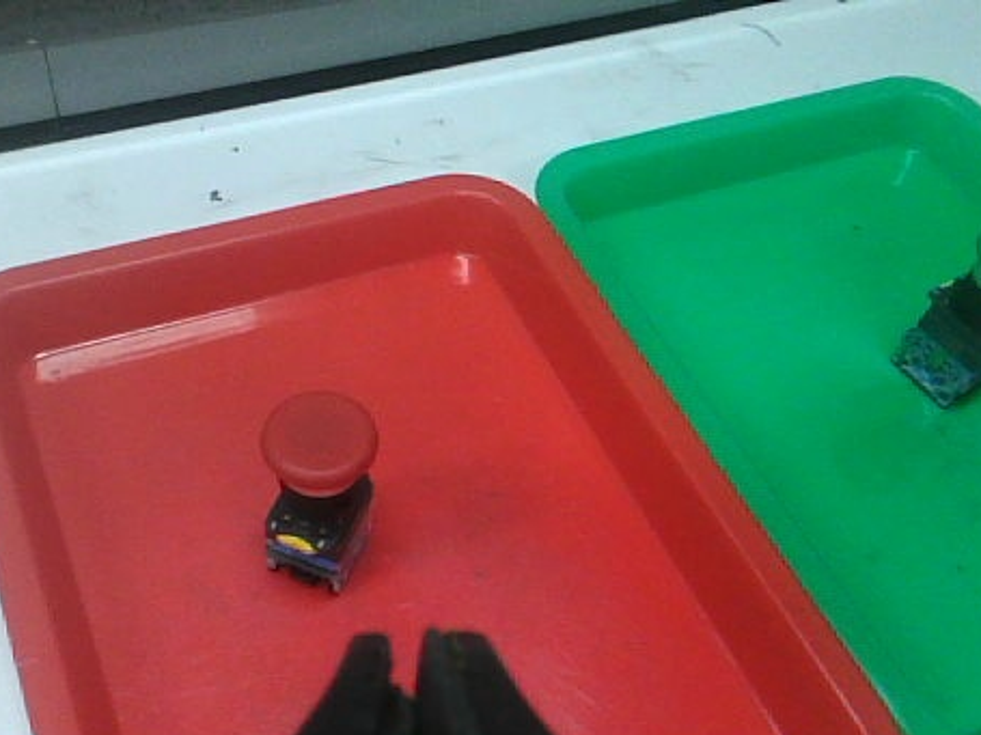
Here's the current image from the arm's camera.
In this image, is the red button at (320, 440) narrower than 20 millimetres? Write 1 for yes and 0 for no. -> 0
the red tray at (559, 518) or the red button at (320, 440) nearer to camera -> red button
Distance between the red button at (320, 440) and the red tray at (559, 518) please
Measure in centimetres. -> 12.2
